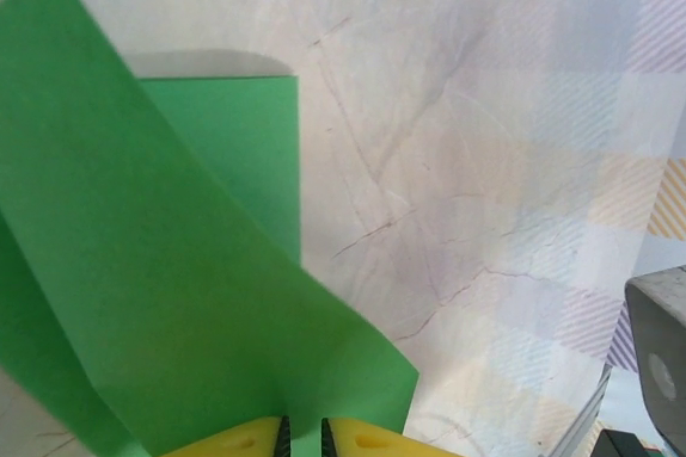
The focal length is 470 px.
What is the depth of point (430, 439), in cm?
21.5
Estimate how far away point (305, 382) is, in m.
0.096
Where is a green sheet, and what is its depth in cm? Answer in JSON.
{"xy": [201, 333], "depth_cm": 8.5}
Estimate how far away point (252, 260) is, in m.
0.084
